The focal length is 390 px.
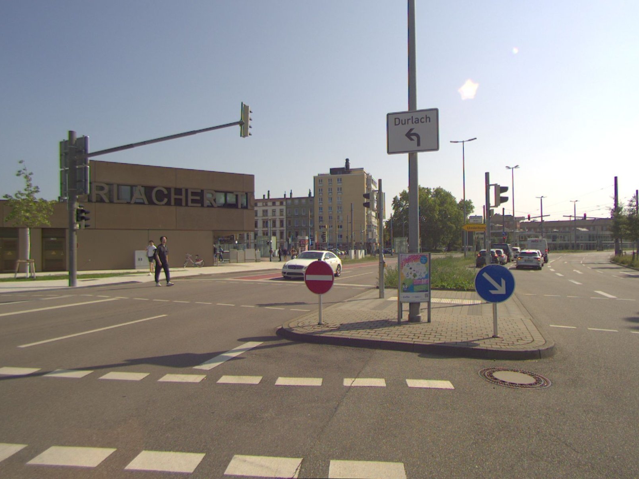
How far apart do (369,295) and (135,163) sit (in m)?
24.4

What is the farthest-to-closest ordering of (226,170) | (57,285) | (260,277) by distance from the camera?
(226,170) → (260,277) → (57,285)

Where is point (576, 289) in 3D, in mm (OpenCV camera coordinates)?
(9163, 1717, 13804)

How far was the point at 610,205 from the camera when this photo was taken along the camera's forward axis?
4555cm

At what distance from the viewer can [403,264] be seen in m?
7.26

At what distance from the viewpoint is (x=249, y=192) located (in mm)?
33858

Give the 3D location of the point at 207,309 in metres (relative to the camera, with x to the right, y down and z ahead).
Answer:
(-2.58, 1.56, 9.13)

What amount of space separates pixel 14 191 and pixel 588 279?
2848cm

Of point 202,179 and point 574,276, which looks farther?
point 202,179

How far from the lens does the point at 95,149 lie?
16.0m

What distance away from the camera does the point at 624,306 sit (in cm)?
992

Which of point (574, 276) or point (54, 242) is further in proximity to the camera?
point (54, 242)

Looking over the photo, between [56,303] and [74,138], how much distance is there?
9.87 meters

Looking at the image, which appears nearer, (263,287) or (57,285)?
(263,287)

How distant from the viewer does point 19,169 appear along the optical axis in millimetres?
20405

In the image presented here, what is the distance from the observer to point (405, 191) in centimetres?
741

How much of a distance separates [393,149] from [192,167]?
2689cm

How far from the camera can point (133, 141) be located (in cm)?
1524

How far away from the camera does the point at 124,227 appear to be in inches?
1145

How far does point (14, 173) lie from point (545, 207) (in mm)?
23879

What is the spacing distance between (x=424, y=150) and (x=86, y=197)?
27.7 metres

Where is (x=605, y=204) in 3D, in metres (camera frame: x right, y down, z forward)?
(33.85, -4.02, 45.90)

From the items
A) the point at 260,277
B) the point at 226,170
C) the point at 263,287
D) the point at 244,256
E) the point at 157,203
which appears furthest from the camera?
the point at 244,256
